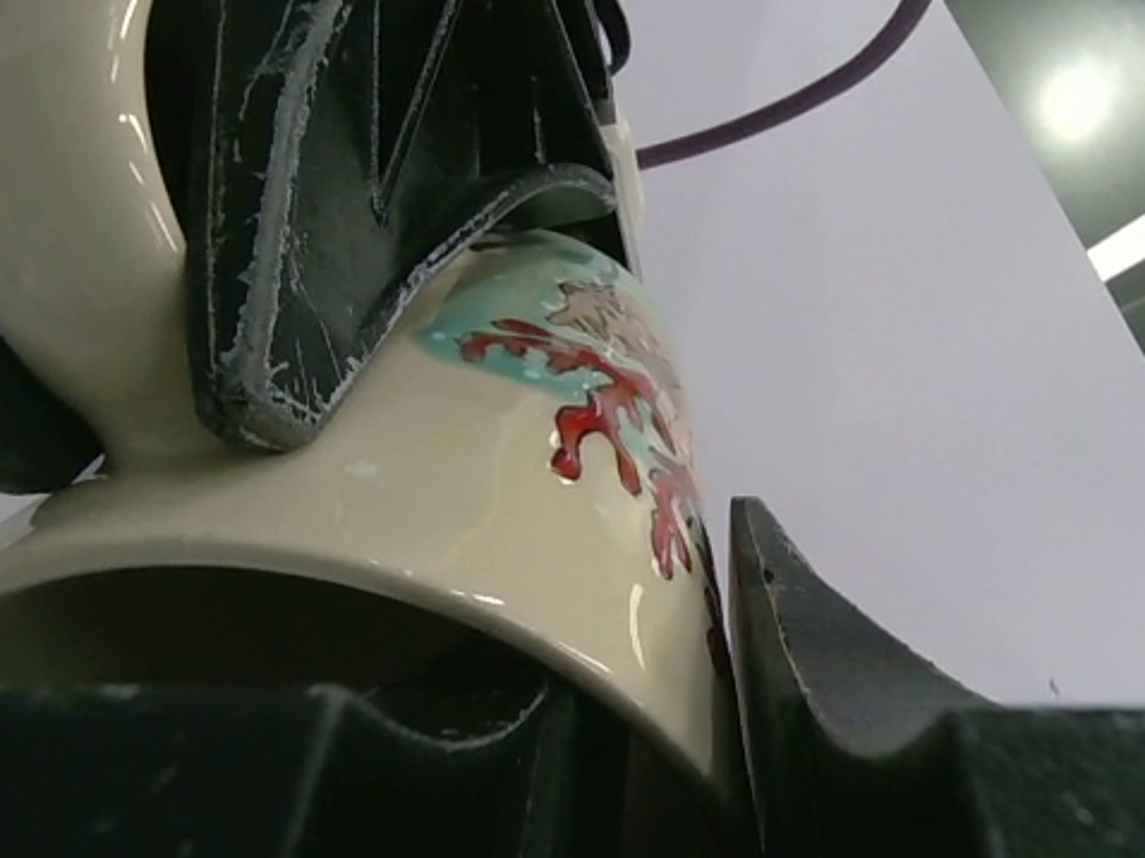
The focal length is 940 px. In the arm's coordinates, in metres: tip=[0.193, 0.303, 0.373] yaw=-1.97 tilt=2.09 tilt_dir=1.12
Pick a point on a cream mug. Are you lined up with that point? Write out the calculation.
Cream mug: at (497, 485)
Spot straight below the gripper: (398, 658)
Gap right in the picture ≈ 0.014 m
Gap up in the picture ≈ -0.053 m (measured in the arm's xy plane; from this camera angle, the point appears above the landing spot)
Picture right, in the arm's axes = (cos(yaw), sin(yaw)) = (cos(-1.97), sin(-1.97)) = (-0.389, -0.921)
Picture up, in the arm's axes = (-sin(yaw), cos(yaw)) = (0.921, -0.389)
Move = gap right × picture right + gap up × picture up = 0.014 × (-0.389, -0.921) + (-0.053) × (0.921, -0.389) = (-0.054, 0.008) m
Goal = tip + move = (0.193, 0.303) + (-0.054, 0.008) = (0.139, 0.311) m
Distance to move = √((-0.054)² + 0.008²) = 0.055 m
Lined up (within 0.02 m)? 0.055 ≥ 0.02, so no
